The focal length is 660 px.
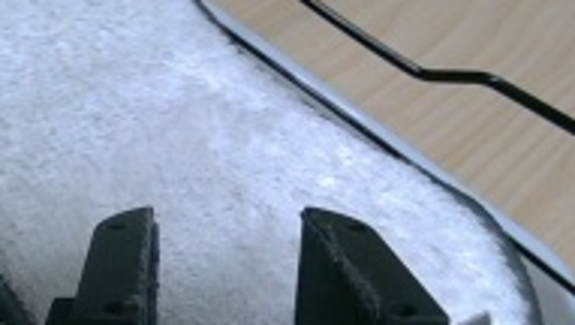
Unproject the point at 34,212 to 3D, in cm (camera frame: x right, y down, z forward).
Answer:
(-4.3, 0.8, 10.5)

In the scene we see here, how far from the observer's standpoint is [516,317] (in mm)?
117

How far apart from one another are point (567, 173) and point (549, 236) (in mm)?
33

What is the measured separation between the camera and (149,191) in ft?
0.381

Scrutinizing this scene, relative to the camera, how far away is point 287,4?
26.5 cm

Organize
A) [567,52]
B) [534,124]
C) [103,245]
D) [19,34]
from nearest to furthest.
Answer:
[103,245] → [19,34] → [534,124] → [567,52]

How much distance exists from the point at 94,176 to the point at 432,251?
62mm

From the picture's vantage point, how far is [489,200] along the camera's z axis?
0.225m

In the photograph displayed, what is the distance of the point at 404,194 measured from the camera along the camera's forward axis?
5.24 inches

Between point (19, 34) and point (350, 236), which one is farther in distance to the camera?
point (19, 34)

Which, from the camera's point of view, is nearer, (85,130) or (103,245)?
(103,245)

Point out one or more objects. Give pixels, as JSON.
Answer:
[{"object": "black wire rack", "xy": [441, 79]}]

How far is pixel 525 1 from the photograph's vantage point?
314 millimetres

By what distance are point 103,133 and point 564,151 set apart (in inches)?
7.26

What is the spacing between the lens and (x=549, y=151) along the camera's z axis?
25.0 centimetres

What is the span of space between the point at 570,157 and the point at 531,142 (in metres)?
0.015

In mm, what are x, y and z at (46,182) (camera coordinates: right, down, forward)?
(-43, 3, 110)

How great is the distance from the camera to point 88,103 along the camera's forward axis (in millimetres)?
129
